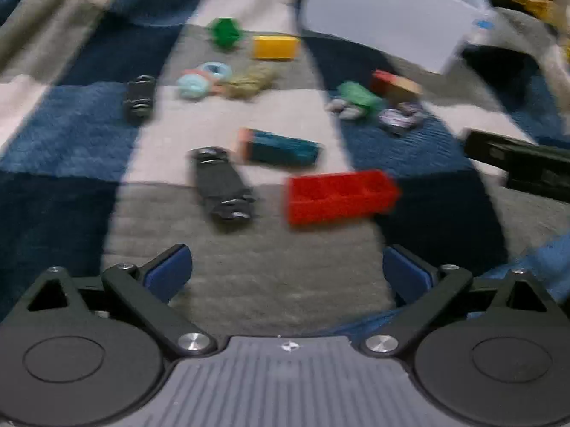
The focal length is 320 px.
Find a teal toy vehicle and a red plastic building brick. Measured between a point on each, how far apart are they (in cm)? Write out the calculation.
Teal toy vehicle: at (281, 148), depth ≈ 23.4 cm
Red plastic building brick: at (340, 196), depth ≈ 21.3 cm
Gap in the image plane ≈ 5.3 cm
Depth gap = 23.4 - 21.3 = 2.1 cm
Straight-line distance = sqrt(gap in the image plane^2 + depth gap^2) = sqrt(5.3^2 + 2.1^2) = 5.7 cm
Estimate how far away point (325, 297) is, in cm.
17.9
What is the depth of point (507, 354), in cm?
4.7
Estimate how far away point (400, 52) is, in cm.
44.0
